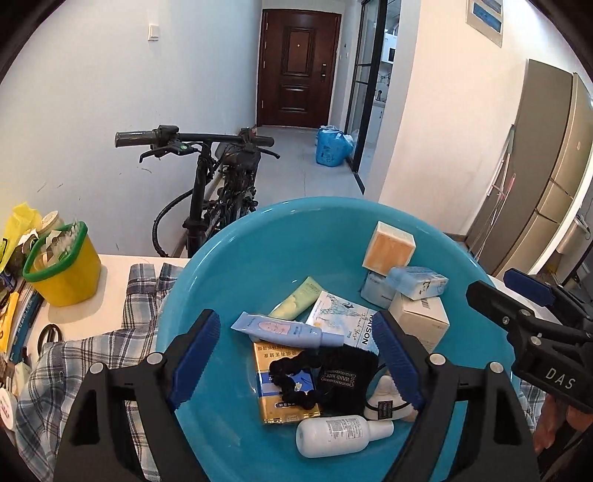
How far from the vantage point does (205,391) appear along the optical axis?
0.440ft

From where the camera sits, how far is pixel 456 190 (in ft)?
4.245

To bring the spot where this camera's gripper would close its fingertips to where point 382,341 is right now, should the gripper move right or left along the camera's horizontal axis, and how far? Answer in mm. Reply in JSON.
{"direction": "right", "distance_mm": 41}

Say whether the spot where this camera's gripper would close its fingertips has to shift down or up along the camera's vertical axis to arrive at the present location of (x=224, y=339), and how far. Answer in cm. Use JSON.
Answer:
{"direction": "down", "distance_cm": 5.0}

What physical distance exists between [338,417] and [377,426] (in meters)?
0.041

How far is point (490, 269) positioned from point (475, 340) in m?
1.643

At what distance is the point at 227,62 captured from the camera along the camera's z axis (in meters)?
1.469

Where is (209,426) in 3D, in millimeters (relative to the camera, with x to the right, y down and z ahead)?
(-56, 113, 106)

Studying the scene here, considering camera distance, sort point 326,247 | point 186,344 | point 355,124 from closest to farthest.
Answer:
1. point 186,344
2. point 326,247
3. point 355,124

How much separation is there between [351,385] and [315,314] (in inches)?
3.52

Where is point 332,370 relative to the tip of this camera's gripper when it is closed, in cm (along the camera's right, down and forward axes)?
(3.2, 7.2, 5.1)

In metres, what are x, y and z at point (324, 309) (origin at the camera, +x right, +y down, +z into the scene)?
(0.031, 0.066, 0.249)

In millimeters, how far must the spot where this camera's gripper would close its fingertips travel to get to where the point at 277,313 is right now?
123

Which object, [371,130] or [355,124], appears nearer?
[371,130]

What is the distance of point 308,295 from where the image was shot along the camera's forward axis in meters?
0.269

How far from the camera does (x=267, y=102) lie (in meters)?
3.125

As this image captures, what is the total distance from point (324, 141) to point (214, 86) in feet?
4.182

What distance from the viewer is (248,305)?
23.7 cm

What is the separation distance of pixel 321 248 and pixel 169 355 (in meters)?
0.233

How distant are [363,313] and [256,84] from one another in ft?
12.327

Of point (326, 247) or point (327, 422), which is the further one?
point (326, 247)

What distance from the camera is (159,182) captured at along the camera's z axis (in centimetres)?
96.1

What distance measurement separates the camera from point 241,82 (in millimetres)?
2079

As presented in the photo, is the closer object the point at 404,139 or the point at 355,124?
the point at 404,139

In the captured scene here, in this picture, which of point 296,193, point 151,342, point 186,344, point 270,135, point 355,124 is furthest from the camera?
point 270,135

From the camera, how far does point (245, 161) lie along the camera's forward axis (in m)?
1.047

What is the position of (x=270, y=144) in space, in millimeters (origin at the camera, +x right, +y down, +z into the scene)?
(-83, -343, 682)
